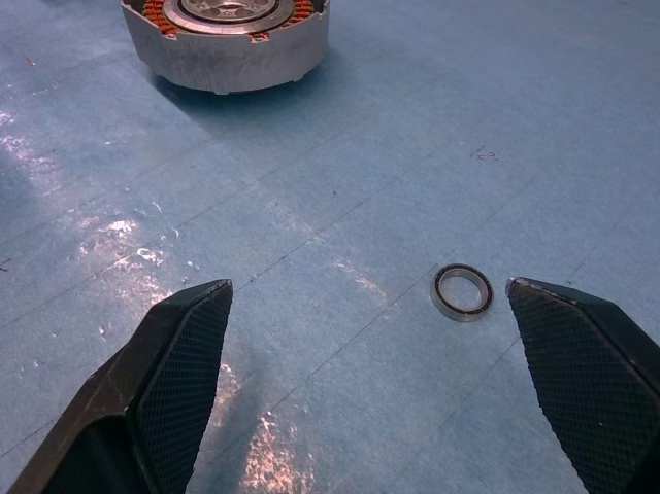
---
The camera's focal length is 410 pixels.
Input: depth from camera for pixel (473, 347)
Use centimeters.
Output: 13.2
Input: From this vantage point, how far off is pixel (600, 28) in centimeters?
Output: 27.4
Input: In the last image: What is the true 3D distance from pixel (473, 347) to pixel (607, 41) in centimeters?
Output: 25.4
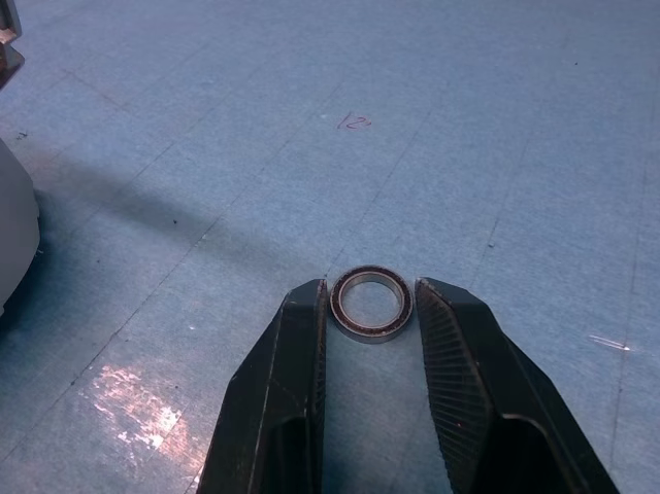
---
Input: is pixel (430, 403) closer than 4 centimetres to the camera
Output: No.
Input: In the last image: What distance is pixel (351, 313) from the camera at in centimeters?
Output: 10.6
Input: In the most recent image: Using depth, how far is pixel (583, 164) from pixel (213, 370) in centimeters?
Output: 13.8
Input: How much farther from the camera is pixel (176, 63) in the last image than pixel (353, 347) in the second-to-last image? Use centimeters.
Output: 5.5
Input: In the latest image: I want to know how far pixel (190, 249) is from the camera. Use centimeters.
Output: 12.0
